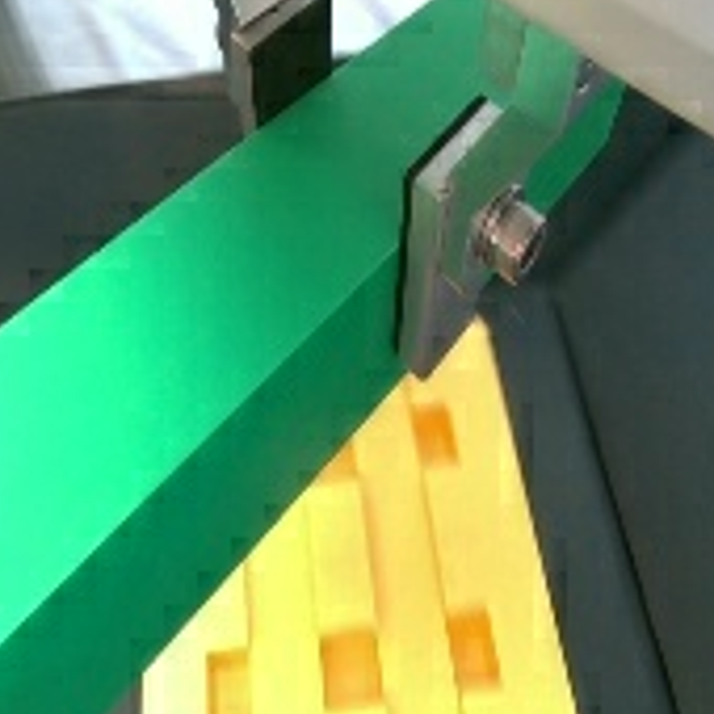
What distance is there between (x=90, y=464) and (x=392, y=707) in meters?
0.287

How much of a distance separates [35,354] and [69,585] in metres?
0.036

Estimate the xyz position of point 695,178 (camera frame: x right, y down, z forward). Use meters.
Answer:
(0.229, -0.091, 0.461)

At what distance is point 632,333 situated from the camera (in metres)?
0.475

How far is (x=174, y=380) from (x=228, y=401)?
0.035 feet

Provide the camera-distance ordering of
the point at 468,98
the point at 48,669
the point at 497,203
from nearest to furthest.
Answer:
the point at 48,669 < the point at 497,203 < the point at 468,98

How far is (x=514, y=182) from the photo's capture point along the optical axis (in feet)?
0.421

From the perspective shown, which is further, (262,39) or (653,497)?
(653,497)

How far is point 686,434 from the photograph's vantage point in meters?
0.428

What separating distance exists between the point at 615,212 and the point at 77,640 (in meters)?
0.482

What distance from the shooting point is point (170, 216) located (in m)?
0.134

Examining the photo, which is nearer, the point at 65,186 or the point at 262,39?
the point at 262,39

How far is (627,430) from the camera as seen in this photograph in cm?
46.0

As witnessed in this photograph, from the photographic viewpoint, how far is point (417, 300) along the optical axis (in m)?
0.133

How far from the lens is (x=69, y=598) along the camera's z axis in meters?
0.096

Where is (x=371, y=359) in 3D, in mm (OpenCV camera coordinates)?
(3, 0, 141)

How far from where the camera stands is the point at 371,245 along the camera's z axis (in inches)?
5.23

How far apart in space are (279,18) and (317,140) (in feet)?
0.070

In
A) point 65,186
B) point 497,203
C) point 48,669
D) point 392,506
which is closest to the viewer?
point 48,669

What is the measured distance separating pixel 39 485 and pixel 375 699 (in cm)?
29.9

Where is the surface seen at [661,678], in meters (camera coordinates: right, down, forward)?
(0.188, 0.149, 0.406)

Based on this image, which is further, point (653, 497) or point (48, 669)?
point (653, 497)

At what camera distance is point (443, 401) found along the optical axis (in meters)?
0.429
